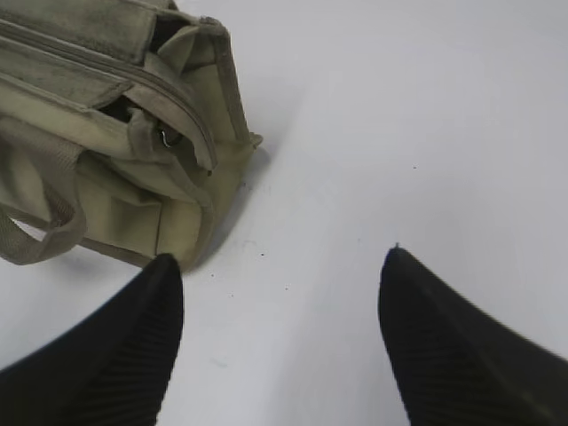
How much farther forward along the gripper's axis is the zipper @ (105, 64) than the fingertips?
17.4 centimeters forward.
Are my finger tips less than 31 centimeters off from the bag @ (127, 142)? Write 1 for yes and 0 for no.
1
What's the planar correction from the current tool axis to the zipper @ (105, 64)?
10.2 centimeters left, then 3.7 centimeters up.
